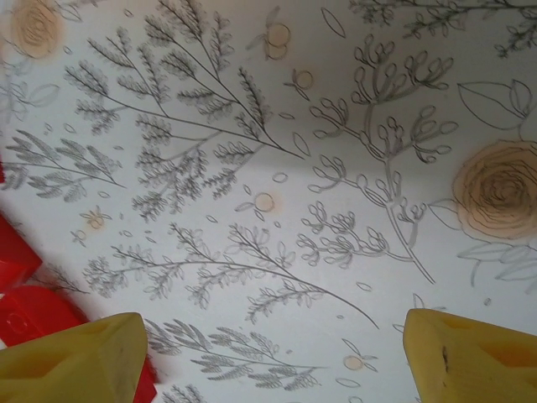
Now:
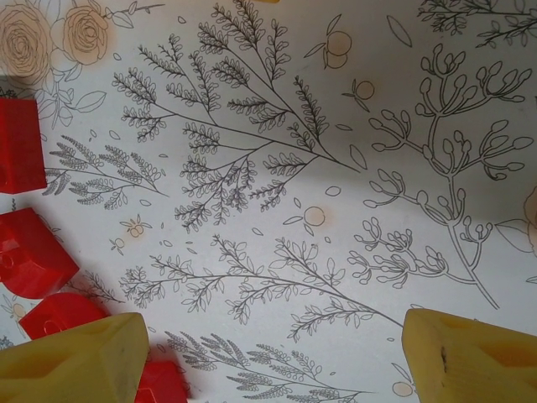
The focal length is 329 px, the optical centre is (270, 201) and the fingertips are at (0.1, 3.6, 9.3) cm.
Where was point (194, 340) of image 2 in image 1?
[158, 326]
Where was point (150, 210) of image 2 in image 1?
[109, 201]
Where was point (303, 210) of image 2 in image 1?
[253, 196]
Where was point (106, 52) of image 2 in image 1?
[56, 45]
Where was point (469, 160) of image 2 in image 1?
[402, 145]
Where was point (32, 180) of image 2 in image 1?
out of view
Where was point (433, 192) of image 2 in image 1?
[371, 176]
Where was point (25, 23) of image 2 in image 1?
out of view
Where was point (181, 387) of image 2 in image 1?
[148, 372]
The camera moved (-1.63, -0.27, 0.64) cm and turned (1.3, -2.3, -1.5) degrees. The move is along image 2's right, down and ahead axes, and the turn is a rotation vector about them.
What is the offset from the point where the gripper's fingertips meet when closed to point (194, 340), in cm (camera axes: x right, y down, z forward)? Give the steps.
Same point in image 1: (158, 326)
Lens distortion: small
Corrected for the turn = (158, 326) rotated by (-1.3, 2.3, 1.5) degrees = (168, 330)
Parallax in x = 168 - 194 = -26 px
Pixels from centre = 168 - 270 = -102 px
Depth = (focal length * move right - pixels from centre * move ahead) / parallax = (329 * (-1.63) - (-102) * 0.64) / (-26) = (-536.27 - (-65.28)) / (-26) = -470.99 / (-26) = 18.1 cm
Right of the camera = (x - centre x) * depth / focal length = (194 - 270) * 18.1 / 329 = -4.2 cm
Down from the camera = (y - centre y) * depth / focal length = (340 - 201) * 18.1 / 329 = 7.6 cm
From the fingertips = (right, down, depth) - fingertips = (-4.2, 7.6, 18.1) - (0.1, 3.6, 9.3) = (-4.3, 4.0, 8.8) cm
Is that point where the fingertips would close? no
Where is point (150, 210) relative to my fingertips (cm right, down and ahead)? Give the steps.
Same point in image 1: (109, 201)
Lens distortion: small
Corrected for the turn = (109, 201) rotated by (-1.3, 2.3, 1.5) degrees = (125, 204)
Parallax in x = 125 - 150 = -25 px
Pixels from centre = 125 - 270 = -145 px
Depth = (focal length * move right - pixels from centre * move ahead) / parallax = (329 * (-1.63) - (-145) * 0.64) / (-25) = (-536.27 - (-92.8)) / (-25) = -443.47 / (-25) = 17.7 cm
Right of the camera = (x - centre x) * depth / focal length = (150 - 270) * 17.7 / 329 = -6.5 cm
Down from the camera = (y - centre y) * depth / focal length = (210 - 201) * 17.7 / 329 = 0.5 cm
From the fingertips = (right, down, depth) - fingertips = (-6.5, 0.5, 17.7) - (0.1, 3.6, 9.3) = (-6.6, -3.1, 8.4) cm
Is that point where the fingertips would close? no
